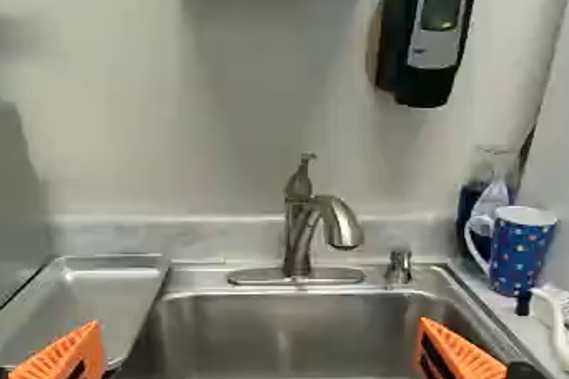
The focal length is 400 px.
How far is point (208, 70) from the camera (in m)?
0.709
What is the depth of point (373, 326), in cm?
73.8
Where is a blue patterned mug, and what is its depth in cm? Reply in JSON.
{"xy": [524, 231], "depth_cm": 63.8}
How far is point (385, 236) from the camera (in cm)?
81.8
